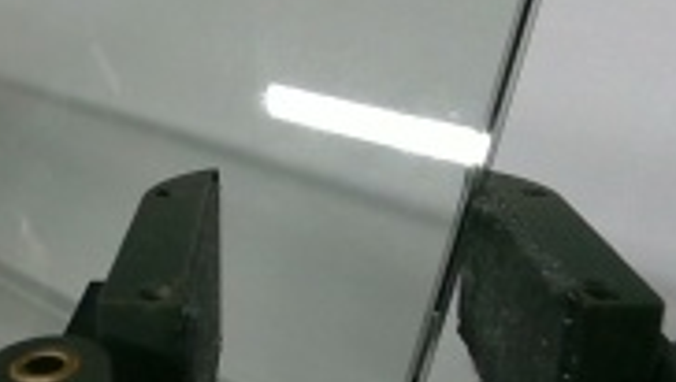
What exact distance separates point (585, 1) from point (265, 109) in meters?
0.08

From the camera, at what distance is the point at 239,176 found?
19.4 centimetres

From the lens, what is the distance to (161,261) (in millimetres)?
79

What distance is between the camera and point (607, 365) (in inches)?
2.90

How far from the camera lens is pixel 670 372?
7.1cm

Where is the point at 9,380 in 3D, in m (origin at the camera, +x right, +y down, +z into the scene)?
(-0.028, 0.016, 0.067)

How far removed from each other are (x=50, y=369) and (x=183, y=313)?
1.3 cm

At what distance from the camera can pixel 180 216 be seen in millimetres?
90

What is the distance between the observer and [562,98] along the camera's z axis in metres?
0.18

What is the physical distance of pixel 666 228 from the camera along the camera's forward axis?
6.30 inches

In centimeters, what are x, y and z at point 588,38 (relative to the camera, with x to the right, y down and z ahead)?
(5.7, -3.5, 18.9)

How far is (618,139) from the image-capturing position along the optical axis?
0.568 feet

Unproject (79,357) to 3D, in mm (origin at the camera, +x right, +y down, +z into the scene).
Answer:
(-23, 15, 69)

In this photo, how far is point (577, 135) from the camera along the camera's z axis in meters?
0.18

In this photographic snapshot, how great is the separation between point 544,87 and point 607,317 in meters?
0.12
